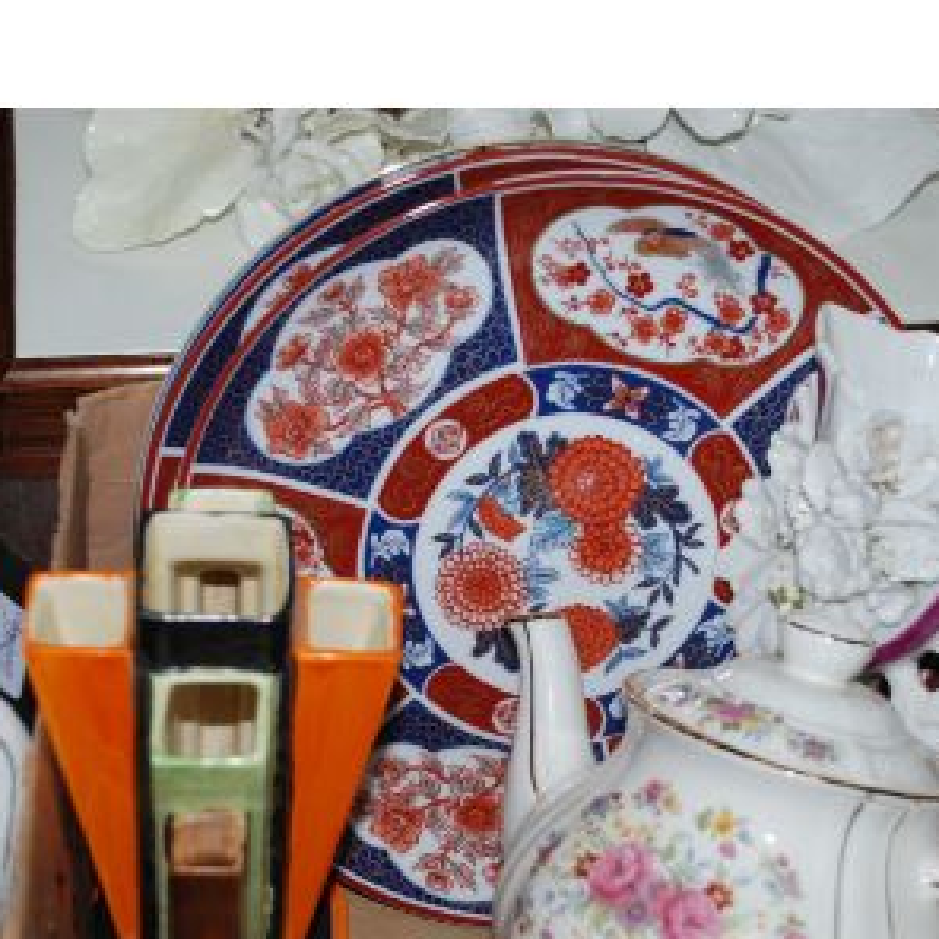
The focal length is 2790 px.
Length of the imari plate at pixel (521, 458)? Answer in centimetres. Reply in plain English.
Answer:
A ruler laid along the imari plate at pixel (521, 458) would read about 29.6cm.
